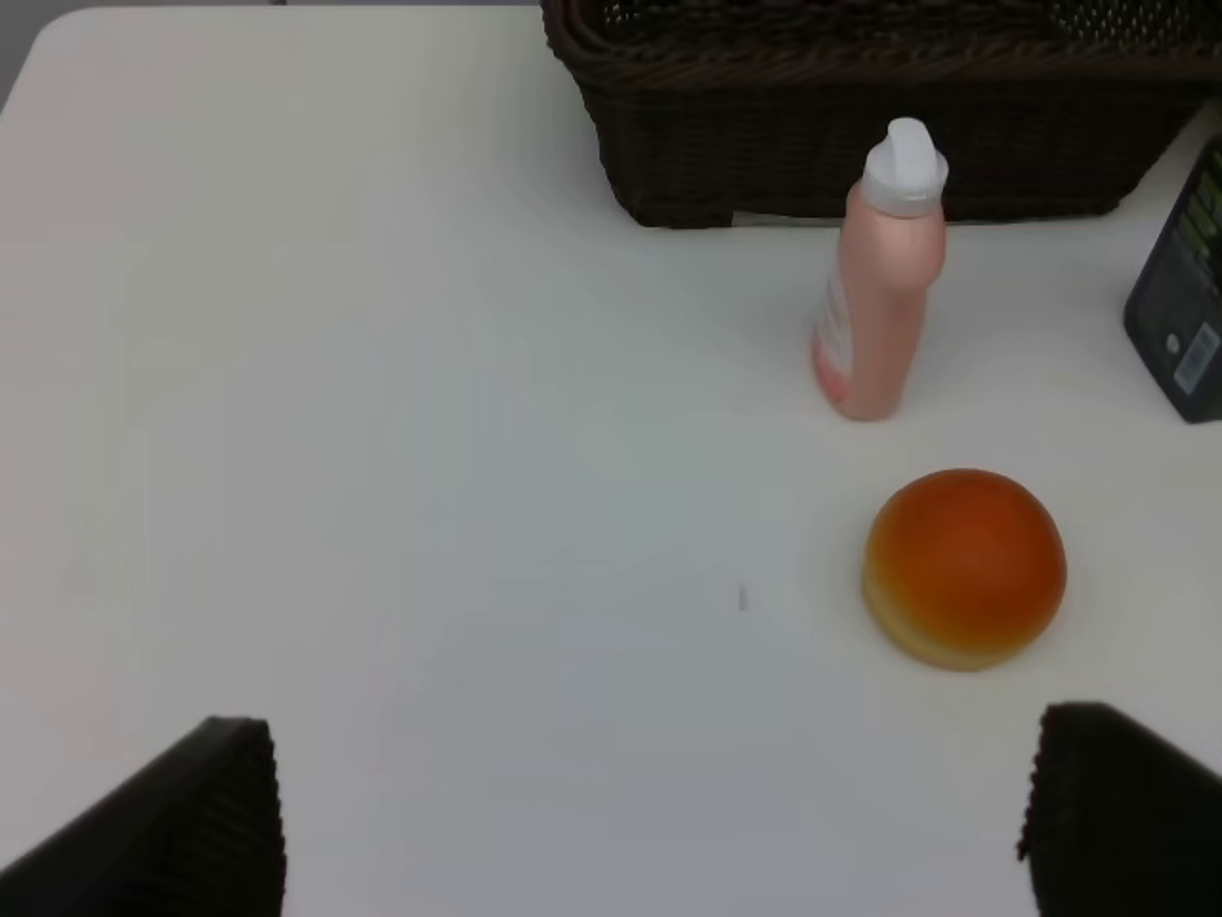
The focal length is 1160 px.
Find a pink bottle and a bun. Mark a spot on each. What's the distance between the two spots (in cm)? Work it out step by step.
Pink bottle: pixel (892, 237), depth ≈ 40.8 cm
Bun: pixel (965, 554), depth ≈ 38.7 cm
Gap in the image plane ≈ 11.1 cm
Depth gap = 40.8 - 38.7 = 2.1 cm
Distance = sqrt(gap in the image plane^2 + depth gap^2) = sqrt(11.1^2 + 2.1^2) = 11.3 cm
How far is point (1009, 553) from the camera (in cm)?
38.6
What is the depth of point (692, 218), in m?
0.536
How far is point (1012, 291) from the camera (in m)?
0.524
